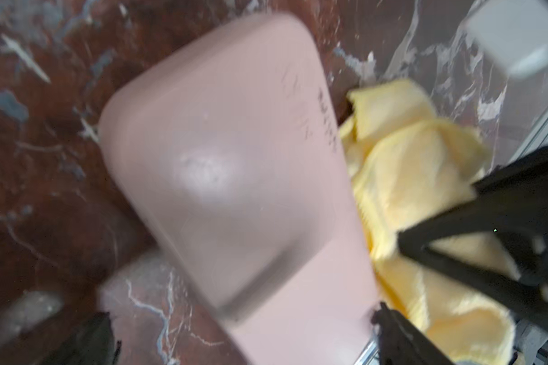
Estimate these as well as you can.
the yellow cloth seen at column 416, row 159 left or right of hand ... Right
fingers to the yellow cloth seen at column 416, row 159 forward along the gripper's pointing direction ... 7.4 centimeters
